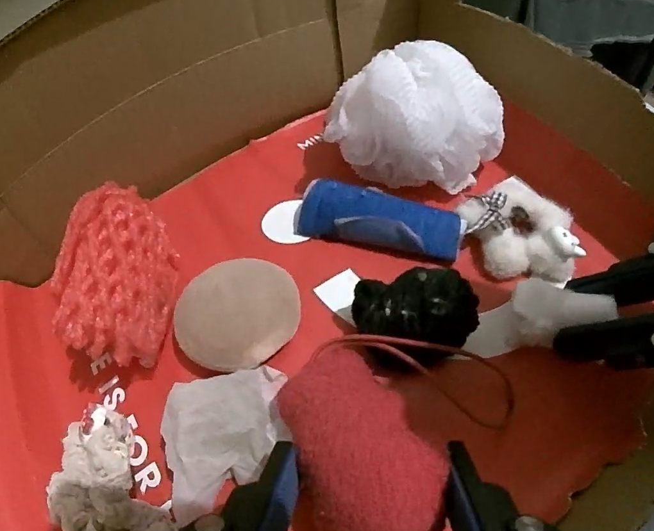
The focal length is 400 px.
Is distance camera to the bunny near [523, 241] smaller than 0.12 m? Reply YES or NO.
NO.

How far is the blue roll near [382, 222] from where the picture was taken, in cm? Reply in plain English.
The distance between the lens and the blue roll near [382, 222] is 17.3 cm.

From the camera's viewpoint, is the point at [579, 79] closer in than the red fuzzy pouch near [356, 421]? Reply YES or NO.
NO.

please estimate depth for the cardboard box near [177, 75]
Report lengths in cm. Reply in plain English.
The estimated depth of the cardboard box near [177, 75] from the camera is 18.2 cm.

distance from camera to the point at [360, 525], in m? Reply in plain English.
The camera is separated from the point at [360, 525] by 0.086 m.

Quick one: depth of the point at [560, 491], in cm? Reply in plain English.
Looking through the camera, the point at [560, 491] is about 10.5 cm away.

